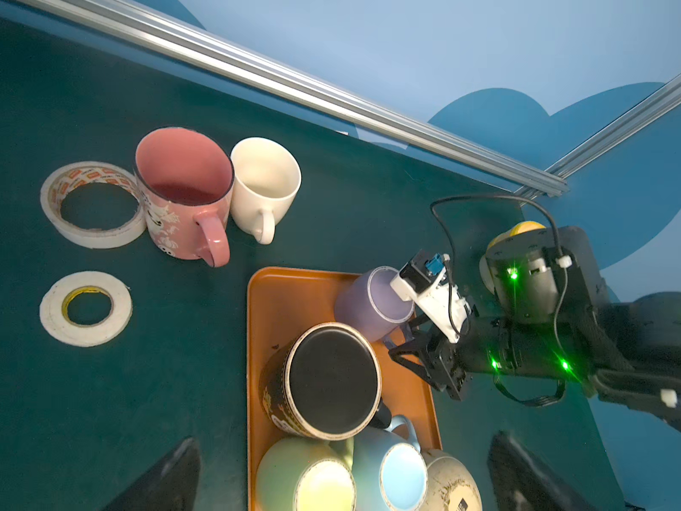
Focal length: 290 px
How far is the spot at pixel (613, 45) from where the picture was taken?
50.7 centimeters
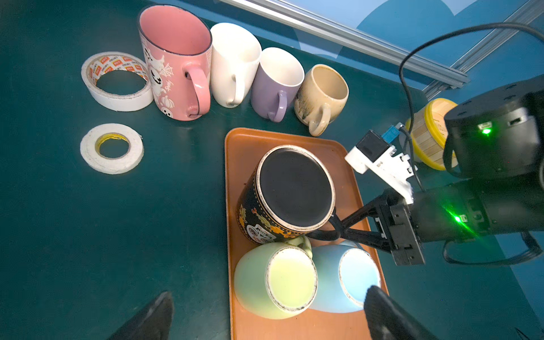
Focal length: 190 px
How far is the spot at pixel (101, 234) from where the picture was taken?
23.4 centimeters
